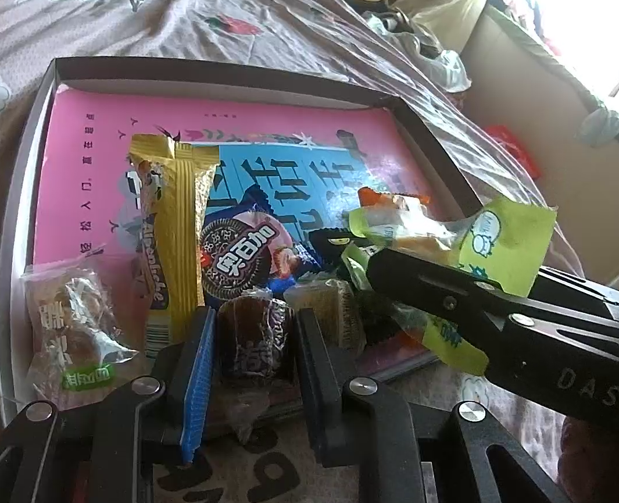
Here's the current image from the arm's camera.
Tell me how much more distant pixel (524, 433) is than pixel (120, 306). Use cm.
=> 8.5 cm farther.
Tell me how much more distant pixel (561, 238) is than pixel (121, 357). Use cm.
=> 27.3 cm farther.
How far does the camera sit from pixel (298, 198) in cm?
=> Somewhere near 22.2 cm.
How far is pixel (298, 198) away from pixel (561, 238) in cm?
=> It comes to 36.5 cm.
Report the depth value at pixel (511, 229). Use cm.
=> 12.5 cm, roughly.
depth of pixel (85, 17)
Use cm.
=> Approximately 25.5 cm.
